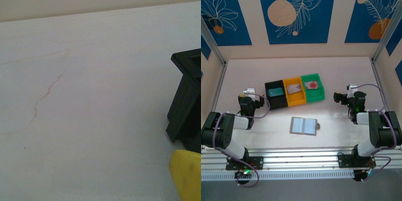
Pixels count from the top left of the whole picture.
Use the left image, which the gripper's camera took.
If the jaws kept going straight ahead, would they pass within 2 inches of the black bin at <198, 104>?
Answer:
No
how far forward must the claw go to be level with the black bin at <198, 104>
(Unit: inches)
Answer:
1.6 inches
